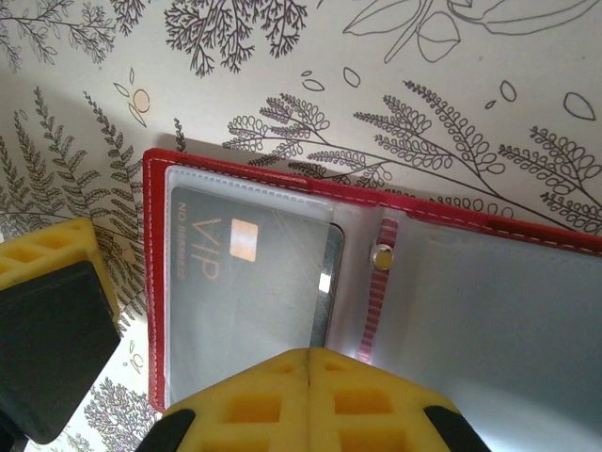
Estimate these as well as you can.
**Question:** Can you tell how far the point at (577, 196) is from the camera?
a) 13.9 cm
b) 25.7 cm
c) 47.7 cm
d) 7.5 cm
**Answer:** d)

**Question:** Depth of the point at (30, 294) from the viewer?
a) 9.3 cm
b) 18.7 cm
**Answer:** a)

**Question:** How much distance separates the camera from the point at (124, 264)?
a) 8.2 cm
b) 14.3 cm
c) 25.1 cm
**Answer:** b)

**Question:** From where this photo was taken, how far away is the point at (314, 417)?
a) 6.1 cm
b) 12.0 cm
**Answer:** a)

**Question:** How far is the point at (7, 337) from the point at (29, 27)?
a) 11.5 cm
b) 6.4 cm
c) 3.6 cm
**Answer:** a)

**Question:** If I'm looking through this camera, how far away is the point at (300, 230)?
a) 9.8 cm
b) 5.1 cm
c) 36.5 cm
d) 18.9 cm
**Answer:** a)

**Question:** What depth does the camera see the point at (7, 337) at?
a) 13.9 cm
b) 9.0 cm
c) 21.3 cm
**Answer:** b)

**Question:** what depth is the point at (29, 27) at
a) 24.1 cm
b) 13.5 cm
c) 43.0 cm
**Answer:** b)

